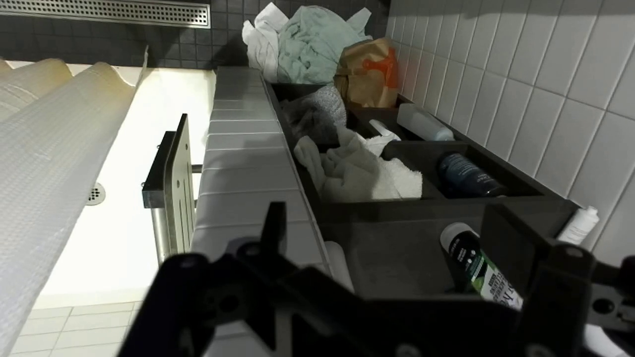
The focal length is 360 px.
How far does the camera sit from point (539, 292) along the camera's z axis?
9.0 cm

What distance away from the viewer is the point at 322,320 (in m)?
0.081

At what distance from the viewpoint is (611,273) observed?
0.114m

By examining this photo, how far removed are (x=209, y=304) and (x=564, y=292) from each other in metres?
0.096

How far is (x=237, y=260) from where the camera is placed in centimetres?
11.3

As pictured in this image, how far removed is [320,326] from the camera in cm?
8.2

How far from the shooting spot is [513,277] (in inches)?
5.32

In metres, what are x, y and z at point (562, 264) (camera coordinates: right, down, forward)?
(0.074, 0.026, 0.111)

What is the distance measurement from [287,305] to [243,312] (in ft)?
0.101

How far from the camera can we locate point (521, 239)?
0.429ft

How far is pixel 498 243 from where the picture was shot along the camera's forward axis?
147 mm

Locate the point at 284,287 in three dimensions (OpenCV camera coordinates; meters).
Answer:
(-0.009, 0.027, 0.091)

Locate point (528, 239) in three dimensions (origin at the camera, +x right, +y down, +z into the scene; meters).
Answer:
(0.073, 0.021, 0.128)

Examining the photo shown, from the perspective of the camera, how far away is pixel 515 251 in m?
0.135
